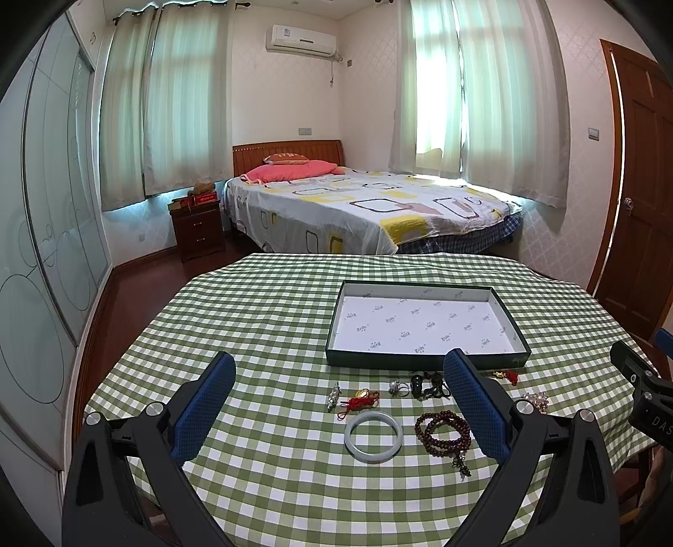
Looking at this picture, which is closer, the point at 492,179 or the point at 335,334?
the point at 335,334

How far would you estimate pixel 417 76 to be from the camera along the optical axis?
1683 millimetres

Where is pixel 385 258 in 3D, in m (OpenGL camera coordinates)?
(0.133, 0.068, -0.743)

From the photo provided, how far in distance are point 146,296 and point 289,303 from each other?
1644mm

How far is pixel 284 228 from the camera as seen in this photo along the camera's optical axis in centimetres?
131.5

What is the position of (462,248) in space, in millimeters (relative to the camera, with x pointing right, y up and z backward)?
(586, 158, -1135)

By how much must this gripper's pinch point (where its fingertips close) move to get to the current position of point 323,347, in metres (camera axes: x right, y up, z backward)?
(-0.027, -0.072, -0.283)

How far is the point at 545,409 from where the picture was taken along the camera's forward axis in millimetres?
246

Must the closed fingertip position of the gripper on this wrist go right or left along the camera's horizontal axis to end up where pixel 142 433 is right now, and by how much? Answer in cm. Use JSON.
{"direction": "left", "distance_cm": 6.0}

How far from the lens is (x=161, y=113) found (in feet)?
4.987

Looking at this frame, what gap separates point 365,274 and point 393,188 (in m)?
1.093

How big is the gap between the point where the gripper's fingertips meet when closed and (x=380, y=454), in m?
0.200

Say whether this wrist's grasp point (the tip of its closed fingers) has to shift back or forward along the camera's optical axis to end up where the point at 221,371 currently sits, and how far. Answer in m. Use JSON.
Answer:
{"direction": "back", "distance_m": 0.032}

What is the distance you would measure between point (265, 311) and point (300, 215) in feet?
2.473

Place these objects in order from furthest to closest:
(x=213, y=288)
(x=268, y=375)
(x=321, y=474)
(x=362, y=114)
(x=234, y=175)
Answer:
1. (x=362, y=114)
2. (x=234, y=175)
3. (x=213, y=288)
4. (x=268, y=375)
5. (x=321, y=474)

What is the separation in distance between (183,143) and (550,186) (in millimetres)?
3016

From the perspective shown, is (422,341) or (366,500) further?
(422,341)

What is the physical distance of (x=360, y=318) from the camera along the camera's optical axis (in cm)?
47.5

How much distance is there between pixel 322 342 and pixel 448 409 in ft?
0.748

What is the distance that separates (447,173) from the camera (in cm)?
185.5

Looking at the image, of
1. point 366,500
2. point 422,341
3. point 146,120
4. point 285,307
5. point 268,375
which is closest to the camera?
point 366,500

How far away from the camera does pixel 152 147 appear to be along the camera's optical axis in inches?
63.04

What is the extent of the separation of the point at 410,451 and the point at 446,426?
0.193 feet

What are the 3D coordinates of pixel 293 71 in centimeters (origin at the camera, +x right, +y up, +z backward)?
(-53.1, 239.8, -218.6)

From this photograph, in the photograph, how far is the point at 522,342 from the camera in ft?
1.145

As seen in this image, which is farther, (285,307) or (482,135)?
(482,135)

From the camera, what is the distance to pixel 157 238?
2.037 metres
